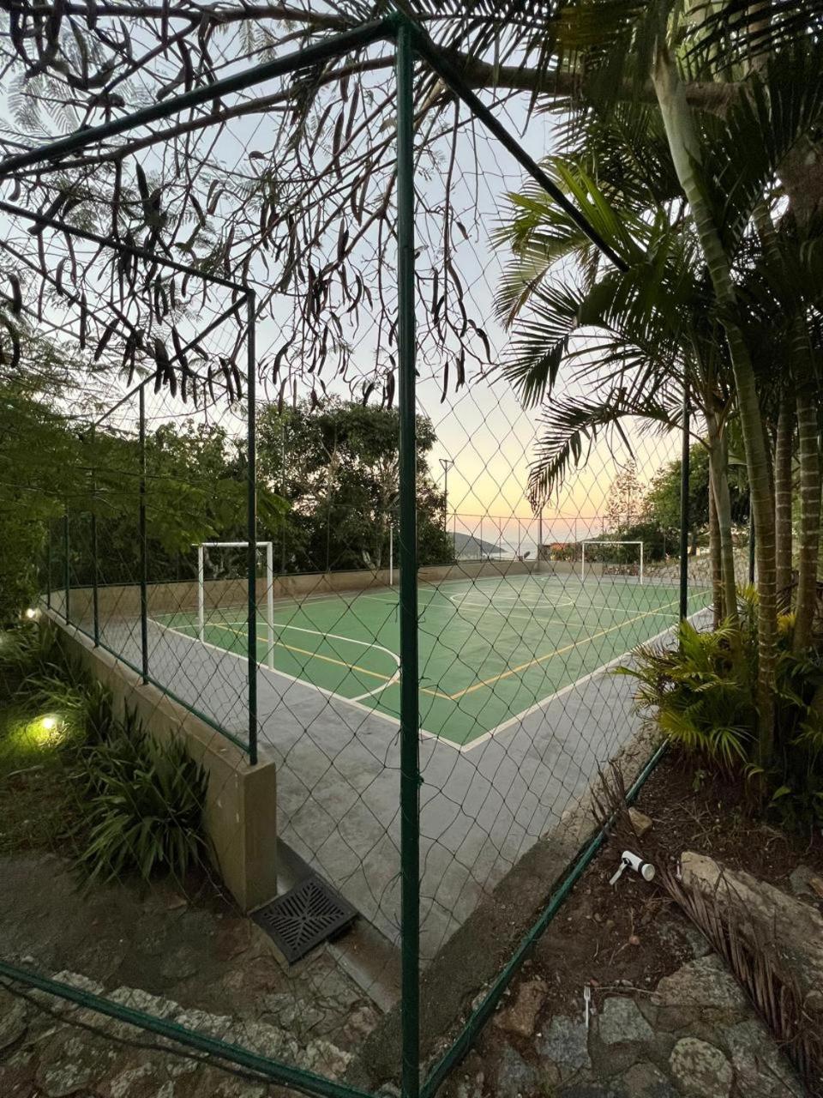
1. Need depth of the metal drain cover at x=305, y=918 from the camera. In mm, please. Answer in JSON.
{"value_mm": 2363}
